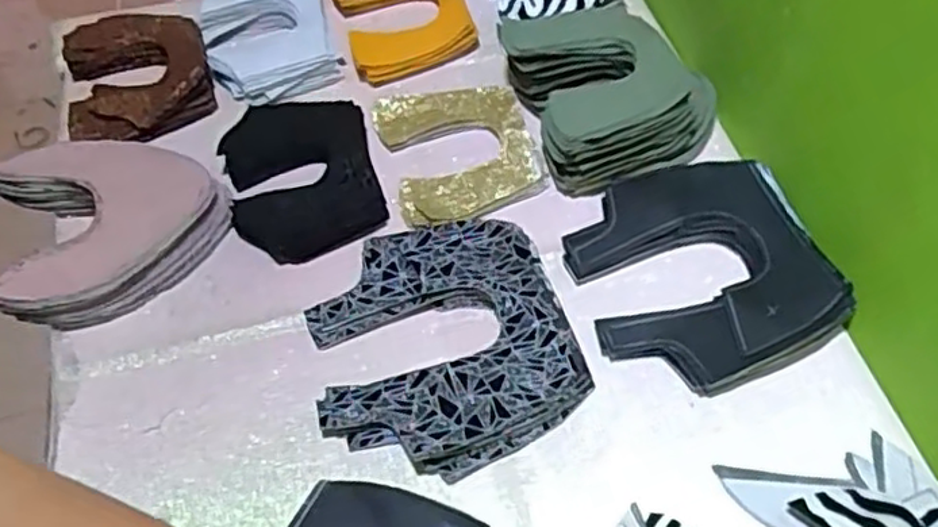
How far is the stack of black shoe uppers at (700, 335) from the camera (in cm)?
65.3
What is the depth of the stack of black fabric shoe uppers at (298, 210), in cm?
72.5
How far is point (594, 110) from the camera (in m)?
0.718
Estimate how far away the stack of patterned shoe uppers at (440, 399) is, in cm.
61.9
